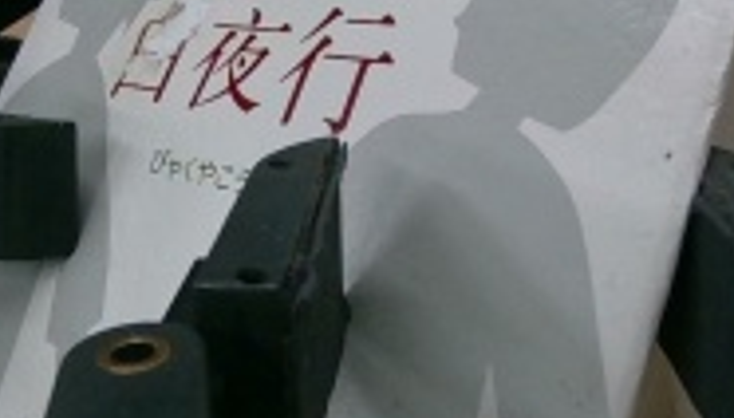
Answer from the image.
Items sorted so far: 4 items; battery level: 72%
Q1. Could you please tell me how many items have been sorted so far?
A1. So far, 4 items have been sorted.

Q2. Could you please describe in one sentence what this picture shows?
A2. A pale book with grey silhouettes of people and dark red Japanese characters on its cover is seen up close, with black gripper-like parts in front of it.

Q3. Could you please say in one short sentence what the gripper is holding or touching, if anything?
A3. The black gripper parts are right over the book, but it isn't clear whether they are touching it.

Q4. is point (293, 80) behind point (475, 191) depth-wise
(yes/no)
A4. Yes

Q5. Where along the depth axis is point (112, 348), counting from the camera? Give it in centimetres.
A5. 7

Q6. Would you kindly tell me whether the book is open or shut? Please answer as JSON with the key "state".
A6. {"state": "shut"}

